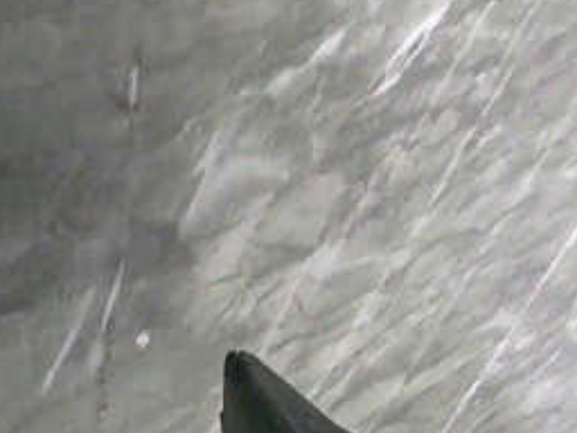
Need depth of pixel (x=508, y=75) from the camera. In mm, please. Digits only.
208
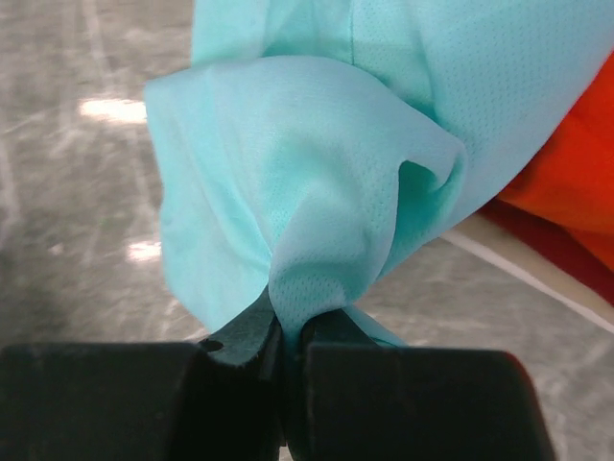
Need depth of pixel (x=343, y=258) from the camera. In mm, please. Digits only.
111
